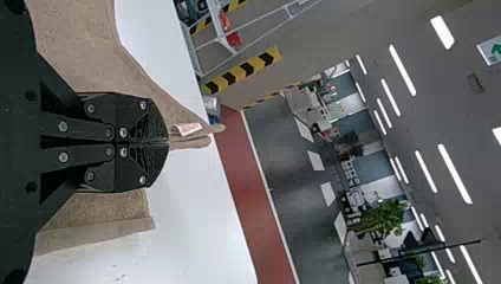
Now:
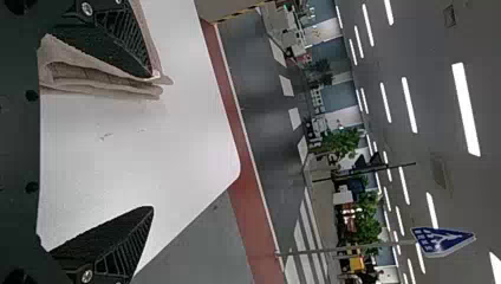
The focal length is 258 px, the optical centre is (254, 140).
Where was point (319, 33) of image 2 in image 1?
[343, 108]
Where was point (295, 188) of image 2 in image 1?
[338, 274]
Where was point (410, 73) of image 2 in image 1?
[446, 139]
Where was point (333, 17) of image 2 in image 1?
[355, 92]
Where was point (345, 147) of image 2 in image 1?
[389, 222]
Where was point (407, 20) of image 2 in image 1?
[430, 90]
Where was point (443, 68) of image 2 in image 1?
[483, 132]
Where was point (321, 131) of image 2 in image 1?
[359, 206]
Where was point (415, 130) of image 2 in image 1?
[468, 201]
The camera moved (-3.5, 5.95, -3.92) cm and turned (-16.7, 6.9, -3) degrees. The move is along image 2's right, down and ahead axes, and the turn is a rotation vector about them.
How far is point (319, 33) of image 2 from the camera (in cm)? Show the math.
In image 1: (343, 108)
Lens distortion: small
Corrected for the turn = (343, 108) rotated by (16.7, -6.9, 3) degrees = (318, 33)
Parallax in x = 318 - 319 = -1 px, too small to triangulate
Estimated depth ≈ 1212.4 cm
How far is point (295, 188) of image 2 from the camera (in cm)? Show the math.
In image 1: (338, 274)
Lens distortion: small
Corrected for the turn = (338, 274) rotated by (16.7, -6.9, 3) degrees = (294, 189)
Parallax in x = 294 - 295 = -1 px, too small to triangulate
Estimated depth ≈ 525.7 cm
